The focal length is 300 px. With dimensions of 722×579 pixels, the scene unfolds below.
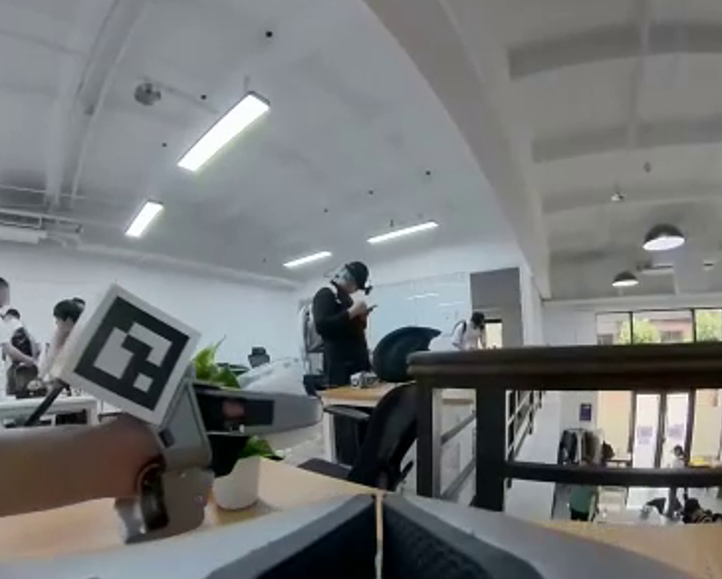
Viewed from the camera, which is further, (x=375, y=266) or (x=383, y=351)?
(x=375, y=266)

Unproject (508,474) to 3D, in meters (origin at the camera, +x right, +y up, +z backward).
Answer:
(0.296, -0.359, -0.481)

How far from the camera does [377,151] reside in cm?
416.0

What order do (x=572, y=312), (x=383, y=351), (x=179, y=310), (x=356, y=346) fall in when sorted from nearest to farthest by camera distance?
(x=383, y=351)
(x=356, y=346)
(x=179, y=310)
(x=572, y=312)

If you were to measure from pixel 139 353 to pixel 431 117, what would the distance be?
406.6 centimetres

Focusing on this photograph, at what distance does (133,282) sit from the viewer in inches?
193.37

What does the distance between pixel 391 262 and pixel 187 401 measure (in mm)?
6270

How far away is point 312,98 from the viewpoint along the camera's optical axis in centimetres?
315.2

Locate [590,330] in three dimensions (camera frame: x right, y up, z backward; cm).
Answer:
(556.0, -78.2, -615.7)

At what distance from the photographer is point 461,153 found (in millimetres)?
4094

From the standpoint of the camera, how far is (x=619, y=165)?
3543mm

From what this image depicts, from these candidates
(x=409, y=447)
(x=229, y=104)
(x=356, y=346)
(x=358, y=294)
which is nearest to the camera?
(x=409, y=447)

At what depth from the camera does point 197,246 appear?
5.762 meters

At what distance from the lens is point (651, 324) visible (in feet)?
17.263

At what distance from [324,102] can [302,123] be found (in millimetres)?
461

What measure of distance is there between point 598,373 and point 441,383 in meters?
0.304

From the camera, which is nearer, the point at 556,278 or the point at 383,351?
the point at 383,351

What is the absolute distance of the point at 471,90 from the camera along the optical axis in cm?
124.6

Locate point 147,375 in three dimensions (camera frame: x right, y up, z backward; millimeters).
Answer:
(-123, -45, -148)

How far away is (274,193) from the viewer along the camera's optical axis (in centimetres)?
510.6

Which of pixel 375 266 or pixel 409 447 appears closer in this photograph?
pixel 409 447

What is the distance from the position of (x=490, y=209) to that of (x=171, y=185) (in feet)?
17.634

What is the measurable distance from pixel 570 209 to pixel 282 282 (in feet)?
20.348
